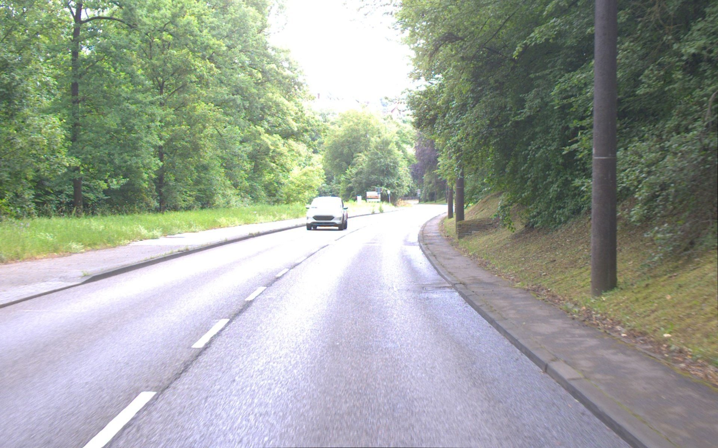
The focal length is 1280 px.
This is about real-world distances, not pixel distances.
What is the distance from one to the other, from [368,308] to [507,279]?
225 inches

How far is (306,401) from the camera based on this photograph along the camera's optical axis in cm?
991

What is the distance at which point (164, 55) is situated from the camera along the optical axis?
71.2 meters

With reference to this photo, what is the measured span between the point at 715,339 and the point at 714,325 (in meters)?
0.68

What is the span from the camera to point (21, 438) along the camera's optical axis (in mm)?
8171

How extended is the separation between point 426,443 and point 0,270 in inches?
752

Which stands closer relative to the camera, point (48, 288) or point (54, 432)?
point (54, 432)

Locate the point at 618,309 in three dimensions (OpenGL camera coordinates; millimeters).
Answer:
(3108, -1061, -15210)

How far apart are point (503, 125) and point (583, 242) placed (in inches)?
227

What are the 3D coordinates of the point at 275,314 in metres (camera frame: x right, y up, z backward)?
(-1.09, -1.26, -17.11)

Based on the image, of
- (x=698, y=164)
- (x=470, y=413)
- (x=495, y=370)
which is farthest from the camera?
(x=698, y=164)

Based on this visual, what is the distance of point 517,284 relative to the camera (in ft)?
72.5

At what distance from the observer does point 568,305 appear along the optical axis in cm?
1738

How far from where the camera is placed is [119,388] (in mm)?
10295

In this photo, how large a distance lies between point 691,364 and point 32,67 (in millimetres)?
32837

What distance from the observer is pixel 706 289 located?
1418cm

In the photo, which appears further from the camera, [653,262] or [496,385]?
[653,262]

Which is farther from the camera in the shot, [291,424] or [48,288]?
[48,288]

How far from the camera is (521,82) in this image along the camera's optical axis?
95.6ft

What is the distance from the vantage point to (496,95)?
3039 centimetres

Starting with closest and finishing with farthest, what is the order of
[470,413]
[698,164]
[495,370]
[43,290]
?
[470,413]
[495,370]
[698,164]
[43,290]

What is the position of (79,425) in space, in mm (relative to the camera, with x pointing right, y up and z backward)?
(-1877, -1392, -8695)

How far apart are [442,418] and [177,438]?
1.93 m
